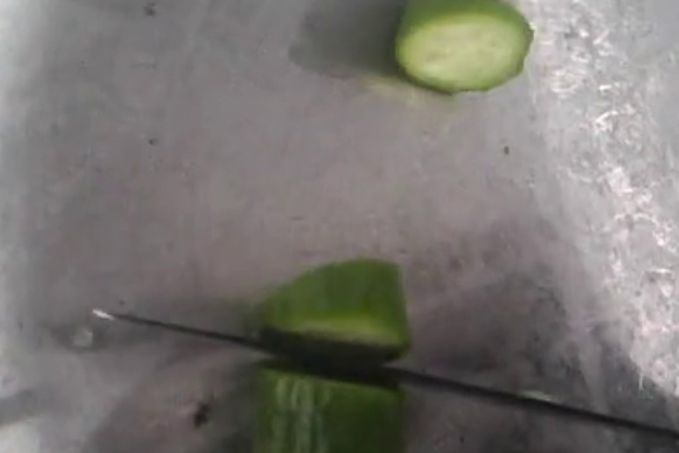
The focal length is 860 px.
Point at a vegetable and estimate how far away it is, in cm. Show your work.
Location: (462, 39)
Opposite edges: (402, 15), (524, 58)
Size in the image = √((524 − 402)² + (58 − 15)²) = 129 px
Real size ≈ 2.2 cm
Distance = focal length × real size / size in the image = 860 × 2.2 / 129 = 14.7 cm
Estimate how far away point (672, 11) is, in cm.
19.2
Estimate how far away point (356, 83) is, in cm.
15.4
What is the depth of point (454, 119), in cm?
16.2
